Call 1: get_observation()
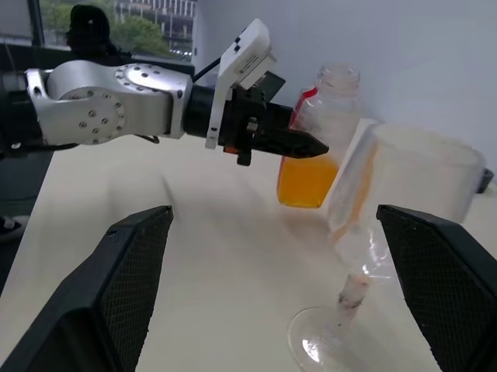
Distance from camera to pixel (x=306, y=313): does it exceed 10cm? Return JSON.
{"answer": true}
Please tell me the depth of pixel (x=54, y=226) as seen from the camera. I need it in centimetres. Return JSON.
{"answer_cm": 29.8}
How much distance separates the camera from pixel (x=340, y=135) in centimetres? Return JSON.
{"answer_cm": 29.7}
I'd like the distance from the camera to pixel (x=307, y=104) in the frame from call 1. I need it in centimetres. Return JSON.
{"answer_cm": 28.7}
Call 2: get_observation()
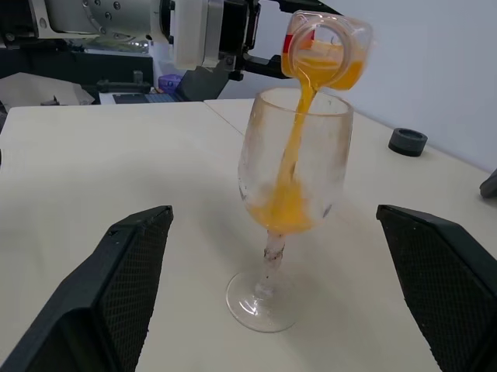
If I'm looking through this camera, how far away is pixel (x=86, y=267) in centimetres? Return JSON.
{"answer_cm": 6.4}
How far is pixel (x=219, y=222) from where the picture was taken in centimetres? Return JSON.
{"answer_cm": 33.5}
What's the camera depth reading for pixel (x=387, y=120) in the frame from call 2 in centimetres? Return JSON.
{"answer_cm": 69.1}
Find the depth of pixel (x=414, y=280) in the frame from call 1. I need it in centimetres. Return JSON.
{"answer_cm": 8.3}
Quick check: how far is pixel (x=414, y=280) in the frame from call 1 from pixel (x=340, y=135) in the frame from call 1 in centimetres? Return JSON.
{"answer_cm": 23.2}
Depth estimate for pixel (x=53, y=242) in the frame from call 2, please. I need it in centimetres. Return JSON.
{"answer_cm": 28.4}
